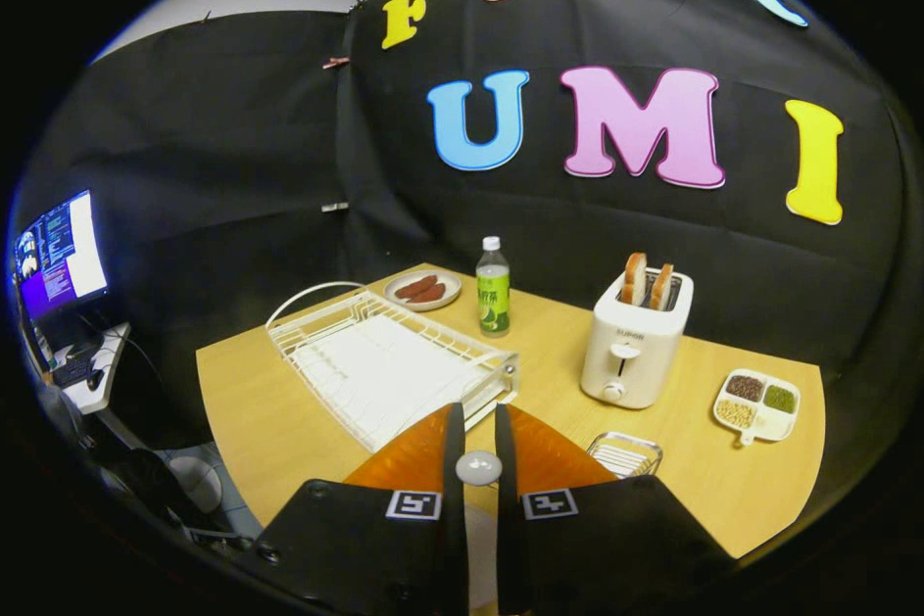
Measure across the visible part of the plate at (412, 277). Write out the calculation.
Actual span ≈ 19.3 cm
Edge pixels: (384, 290), (460, 290)
Span in pixels = 460 - 384 = 76 px
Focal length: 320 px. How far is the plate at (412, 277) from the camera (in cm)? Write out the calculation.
Depth = focal length · actual span / span in pixels = 320 · 19.3 / 76 = 81.3 cm
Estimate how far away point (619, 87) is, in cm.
49.9
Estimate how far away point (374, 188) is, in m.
1.008
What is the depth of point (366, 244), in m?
1.082
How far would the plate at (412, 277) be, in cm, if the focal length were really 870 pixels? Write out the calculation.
Depth = focal length · actual span / span in pixels = 870 · 19.3 / 76 = 220.9 cm
